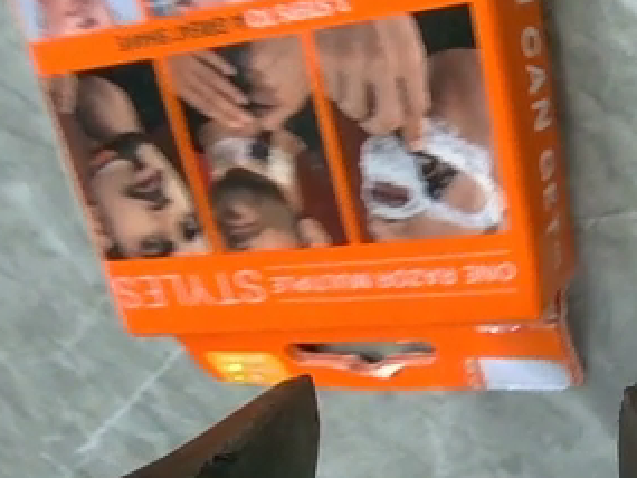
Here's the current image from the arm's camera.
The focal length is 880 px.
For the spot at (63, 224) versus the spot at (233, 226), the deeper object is the spot at (63, 224).
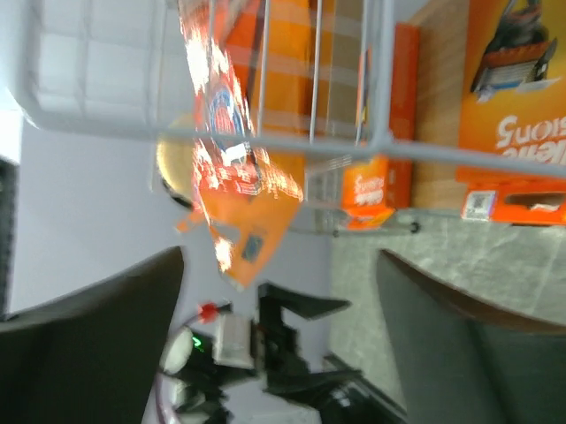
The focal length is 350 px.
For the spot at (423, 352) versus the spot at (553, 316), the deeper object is the spot at (553, 316).
